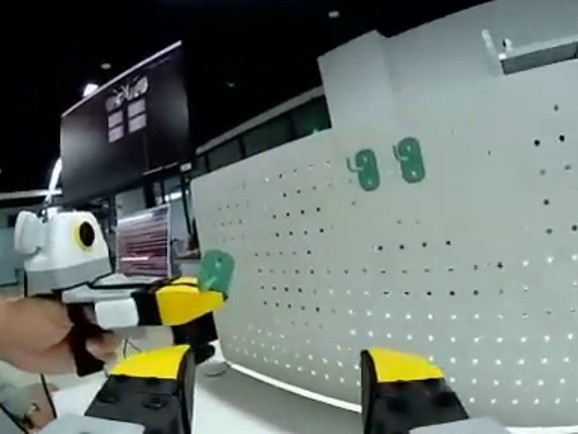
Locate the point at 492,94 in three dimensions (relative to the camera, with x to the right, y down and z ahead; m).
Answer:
(0.187, -0.108, 0.231)

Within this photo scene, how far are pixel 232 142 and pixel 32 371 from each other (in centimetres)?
491.7

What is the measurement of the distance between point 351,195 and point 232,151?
15.605 feet

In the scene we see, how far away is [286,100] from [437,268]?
3.987 m

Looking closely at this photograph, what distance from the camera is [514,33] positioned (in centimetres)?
184.4

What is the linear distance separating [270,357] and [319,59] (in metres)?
3.160

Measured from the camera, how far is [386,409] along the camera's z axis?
0.240 feet

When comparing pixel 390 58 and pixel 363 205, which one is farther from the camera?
pixel 390 58

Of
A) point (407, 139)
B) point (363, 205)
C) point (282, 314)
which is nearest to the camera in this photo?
point (407, 139)

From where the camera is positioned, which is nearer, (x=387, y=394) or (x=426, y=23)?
(x=387, y=394)

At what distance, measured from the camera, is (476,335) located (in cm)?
26.6

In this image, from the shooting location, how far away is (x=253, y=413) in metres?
0.405

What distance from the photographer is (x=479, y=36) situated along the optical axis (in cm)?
207.1

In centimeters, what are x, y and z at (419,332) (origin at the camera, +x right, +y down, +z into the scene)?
(14.2, 12.5, 31.0)

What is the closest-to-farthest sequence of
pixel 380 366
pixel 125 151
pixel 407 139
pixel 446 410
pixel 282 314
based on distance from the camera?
pixel 446 410 < pixel 380 366 < pixel 407 139 < pixel 282 314 < pixel 125 151

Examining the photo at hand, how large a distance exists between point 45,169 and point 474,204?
19.430 feet

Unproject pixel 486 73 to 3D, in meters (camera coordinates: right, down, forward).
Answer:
(1.691, -1.177, 2.110)

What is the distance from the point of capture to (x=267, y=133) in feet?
14.287

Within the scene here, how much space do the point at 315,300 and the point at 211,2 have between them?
2547mm

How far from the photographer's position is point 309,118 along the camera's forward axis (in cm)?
384.0

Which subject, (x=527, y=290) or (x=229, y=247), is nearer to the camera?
(x=527, y=290)

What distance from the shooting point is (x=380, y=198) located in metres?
0.328

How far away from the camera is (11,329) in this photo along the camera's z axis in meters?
0.181
